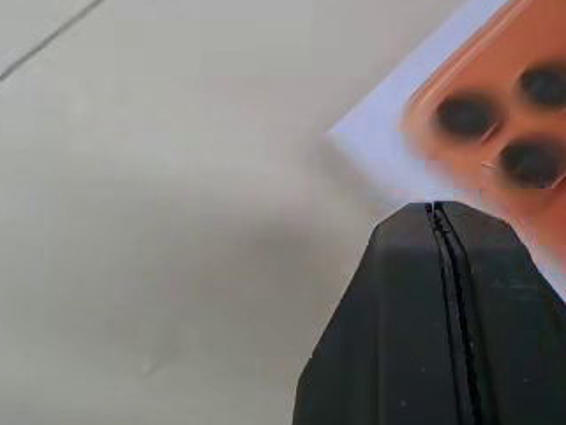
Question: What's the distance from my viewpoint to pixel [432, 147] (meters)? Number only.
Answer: 0.182

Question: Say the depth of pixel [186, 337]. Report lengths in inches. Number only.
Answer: 6.4

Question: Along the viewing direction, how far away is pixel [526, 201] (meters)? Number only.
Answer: 0.167

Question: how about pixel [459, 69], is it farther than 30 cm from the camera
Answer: No.

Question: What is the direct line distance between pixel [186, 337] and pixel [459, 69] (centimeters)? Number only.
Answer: 10.6

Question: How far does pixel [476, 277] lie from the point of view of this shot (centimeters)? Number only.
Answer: 7.0

